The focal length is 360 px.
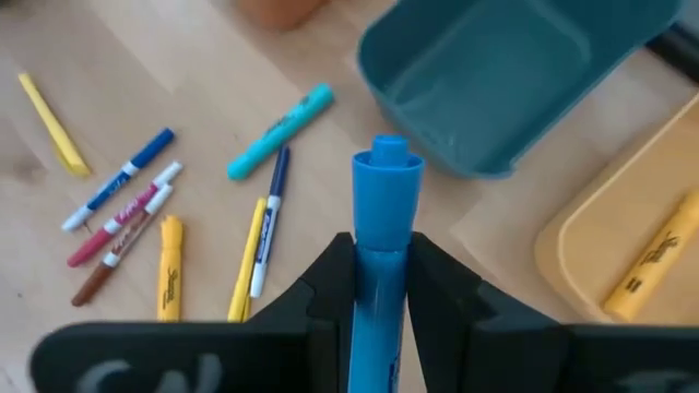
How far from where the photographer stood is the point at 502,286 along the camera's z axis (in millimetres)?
291

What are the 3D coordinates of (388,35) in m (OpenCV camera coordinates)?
(0.032, -0.125, 0.275)

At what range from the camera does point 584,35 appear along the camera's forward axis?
309mm

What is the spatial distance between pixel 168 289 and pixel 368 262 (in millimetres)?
268

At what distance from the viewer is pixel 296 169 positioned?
325 millimetres

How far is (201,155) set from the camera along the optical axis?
33.8 centimetres

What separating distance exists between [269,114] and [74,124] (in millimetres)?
205

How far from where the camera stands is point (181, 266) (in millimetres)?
320

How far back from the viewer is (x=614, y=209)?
0.949ft

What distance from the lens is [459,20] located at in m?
0.32

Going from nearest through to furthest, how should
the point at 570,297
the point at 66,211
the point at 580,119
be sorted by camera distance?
the point at 570,297
the point at 580,119
the point at 66,211

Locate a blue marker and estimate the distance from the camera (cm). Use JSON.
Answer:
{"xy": [383, 236], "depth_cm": 9.6}

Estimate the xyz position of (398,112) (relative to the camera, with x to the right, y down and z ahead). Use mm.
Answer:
(36, -58, 249)

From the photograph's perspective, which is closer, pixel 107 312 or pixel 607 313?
pixel 607 313

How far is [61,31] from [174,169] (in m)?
0.22

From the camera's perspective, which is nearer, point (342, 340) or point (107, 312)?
point (342, 340)

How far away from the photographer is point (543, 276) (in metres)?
0.29

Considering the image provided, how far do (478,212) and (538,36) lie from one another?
0.17 metres
